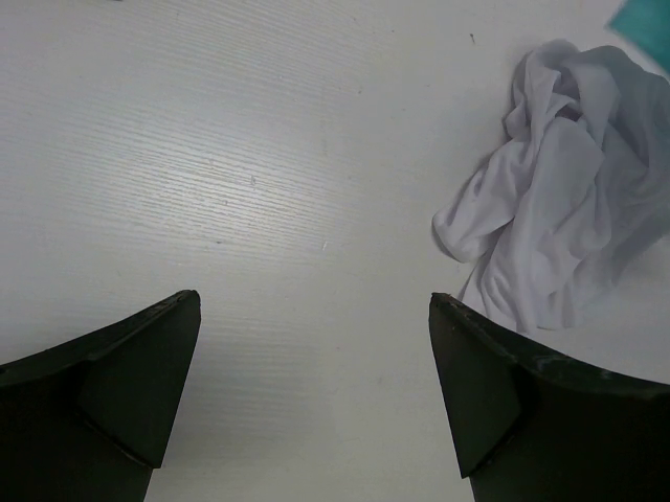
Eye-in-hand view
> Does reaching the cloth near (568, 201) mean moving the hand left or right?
right
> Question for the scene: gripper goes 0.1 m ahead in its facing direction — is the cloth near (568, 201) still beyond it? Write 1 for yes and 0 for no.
1
